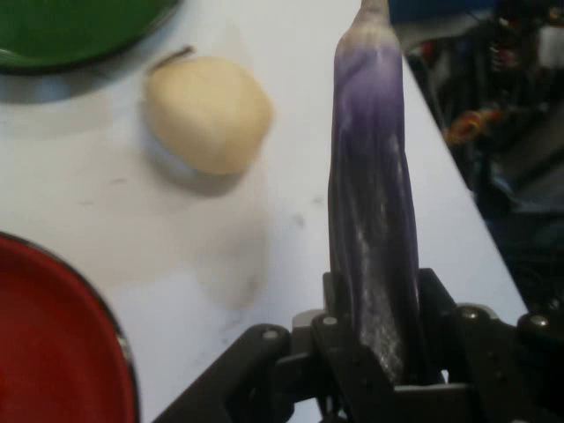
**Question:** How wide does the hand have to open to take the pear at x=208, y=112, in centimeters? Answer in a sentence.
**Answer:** The span of the pear at x=208, y=112 from edge to edge is 8.7 centimeters.

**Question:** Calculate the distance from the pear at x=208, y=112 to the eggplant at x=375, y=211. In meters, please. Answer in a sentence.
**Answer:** distance from the pear at x=208, y=112 to the eggplant at x=375, y=211 is roughly 0.197 meters

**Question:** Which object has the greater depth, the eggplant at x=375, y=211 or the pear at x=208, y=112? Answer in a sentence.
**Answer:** Of the eggplant at x=375, y=211 and the pear at x=208, y=112, the more remote from the camera is the pear.

